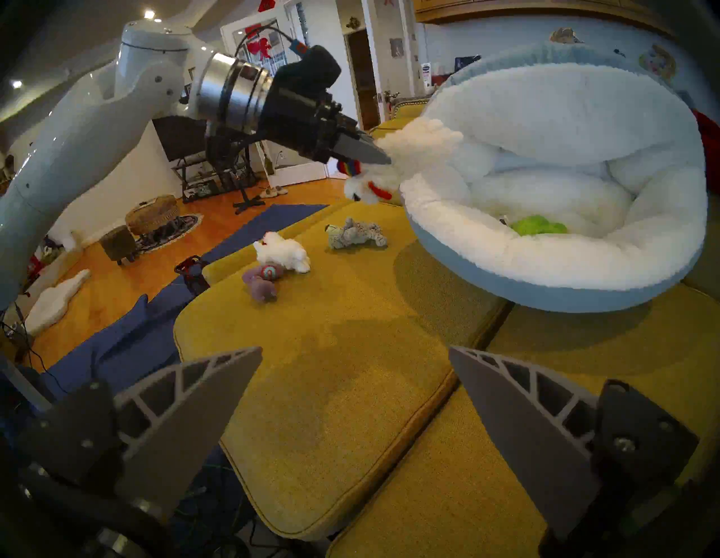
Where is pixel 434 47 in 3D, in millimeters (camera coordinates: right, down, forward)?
(584, -1686, 1789)

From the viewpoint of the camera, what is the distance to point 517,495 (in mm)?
226

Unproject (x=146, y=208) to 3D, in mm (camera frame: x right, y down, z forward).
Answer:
(-2342, -754, 2792)

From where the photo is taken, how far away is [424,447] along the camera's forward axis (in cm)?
30.8

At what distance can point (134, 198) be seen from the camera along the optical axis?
3831mm

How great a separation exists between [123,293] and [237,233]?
3.795 feet

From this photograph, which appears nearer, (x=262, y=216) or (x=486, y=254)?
(x=486, y=254)

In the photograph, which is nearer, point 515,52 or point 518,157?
point 515,52

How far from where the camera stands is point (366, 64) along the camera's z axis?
396.6cm

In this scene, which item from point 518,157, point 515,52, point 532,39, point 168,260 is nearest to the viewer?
point 515,52

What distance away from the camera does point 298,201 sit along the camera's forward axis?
3.060 m

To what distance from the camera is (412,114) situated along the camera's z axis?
0.958 metres

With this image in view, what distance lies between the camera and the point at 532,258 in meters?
0.319

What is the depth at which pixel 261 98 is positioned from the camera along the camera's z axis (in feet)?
0.858

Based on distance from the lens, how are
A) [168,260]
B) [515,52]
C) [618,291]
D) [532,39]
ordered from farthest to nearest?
[168,260], [532,39], [515,52], [618,291]

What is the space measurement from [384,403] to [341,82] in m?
3.989

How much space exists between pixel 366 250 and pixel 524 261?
347 mm

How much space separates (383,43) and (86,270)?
12.173ft

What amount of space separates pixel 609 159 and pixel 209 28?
5096 millimetres

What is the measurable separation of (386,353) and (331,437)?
137mm

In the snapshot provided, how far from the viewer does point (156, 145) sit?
3852mm

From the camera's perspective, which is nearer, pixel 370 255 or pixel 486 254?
pixel 486 254

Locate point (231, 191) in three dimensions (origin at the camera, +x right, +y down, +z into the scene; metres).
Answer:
(-1.856, -1.261, 3.967)
